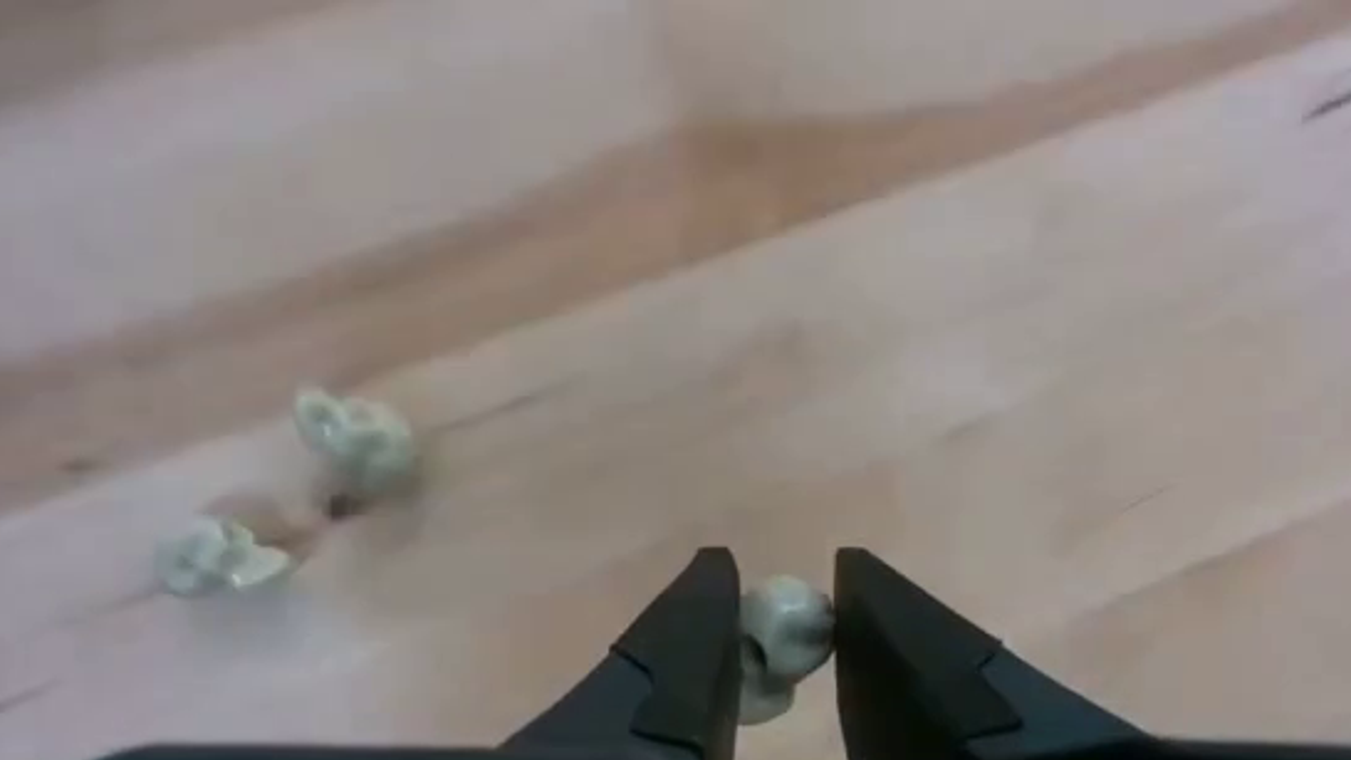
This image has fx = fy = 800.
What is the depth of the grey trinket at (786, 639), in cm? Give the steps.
Physical span ~ 1.7 cm
Endpoints: (785, 712), (787, 576)
Span in pixels = sqrt((787 - 785)**2 + (712 - 576)**2) = 136 px
Distance from the camera = focal length * physical span / span in pixels = 800 * 1.7 / 136 = 10.0 cm
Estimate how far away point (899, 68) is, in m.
0.135
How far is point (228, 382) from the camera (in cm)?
12.5
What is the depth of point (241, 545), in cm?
12.7
